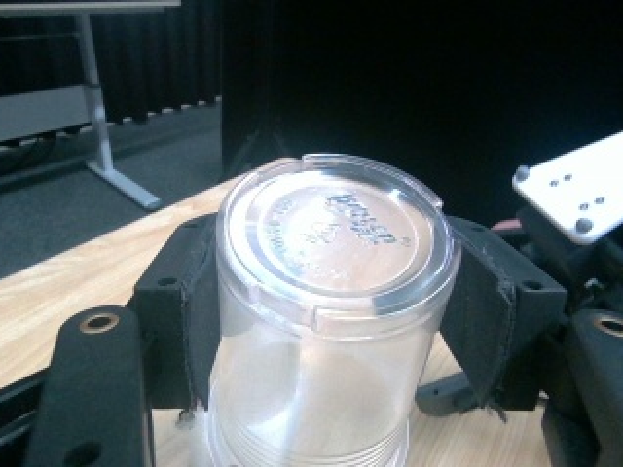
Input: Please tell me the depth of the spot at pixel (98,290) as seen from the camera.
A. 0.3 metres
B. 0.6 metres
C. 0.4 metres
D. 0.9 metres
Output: C. 0.4 metres
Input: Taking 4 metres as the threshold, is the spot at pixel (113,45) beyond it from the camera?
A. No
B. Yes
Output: A. No
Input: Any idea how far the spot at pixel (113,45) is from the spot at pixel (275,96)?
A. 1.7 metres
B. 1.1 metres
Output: B. 1.1 metres
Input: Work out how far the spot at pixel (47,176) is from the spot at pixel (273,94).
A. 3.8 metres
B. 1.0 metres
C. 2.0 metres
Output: B. 1.0 metres
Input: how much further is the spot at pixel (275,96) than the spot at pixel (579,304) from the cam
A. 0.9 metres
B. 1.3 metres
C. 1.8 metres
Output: B. 1.3 metres
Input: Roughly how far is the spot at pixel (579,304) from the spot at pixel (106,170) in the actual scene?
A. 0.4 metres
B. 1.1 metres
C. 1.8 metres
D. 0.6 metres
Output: C. 1.8 metres
